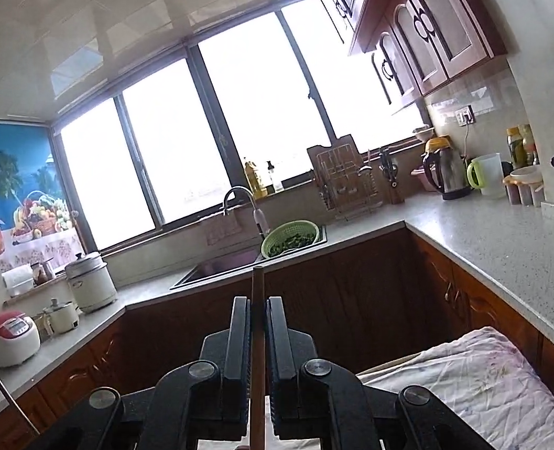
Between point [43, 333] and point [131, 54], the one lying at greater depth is point [131, 54].
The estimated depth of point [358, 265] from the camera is 1.33 metres.
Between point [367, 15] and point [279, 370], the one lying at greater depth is point [367, 15].
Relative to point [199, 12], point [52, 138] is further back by 0.43 metres.
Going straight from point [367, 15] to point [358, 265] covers 1.10 metres.
